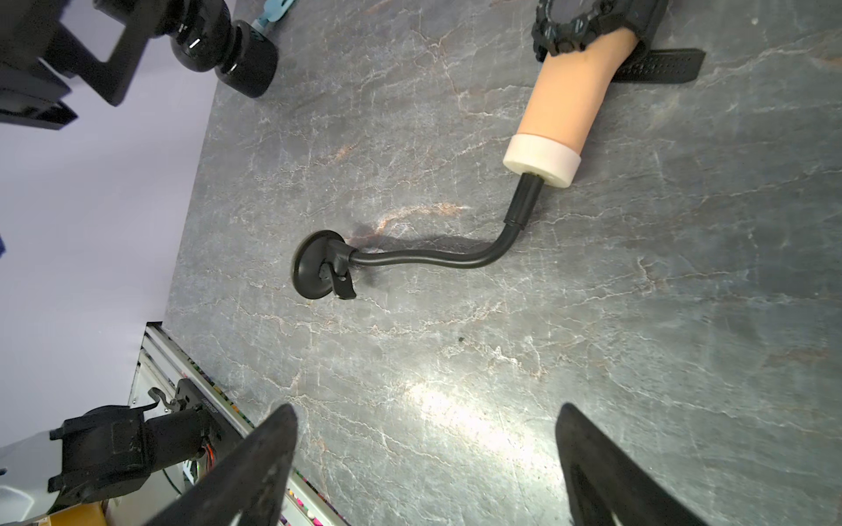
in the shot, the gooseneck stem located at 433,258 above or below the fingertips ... above
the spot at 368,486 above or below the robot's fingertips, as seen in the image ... below
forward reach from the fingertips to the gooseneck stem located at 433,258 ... 0.158 m
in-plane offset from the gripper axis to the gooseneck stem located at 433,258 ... 0.007 m to the right, 0.024 m down
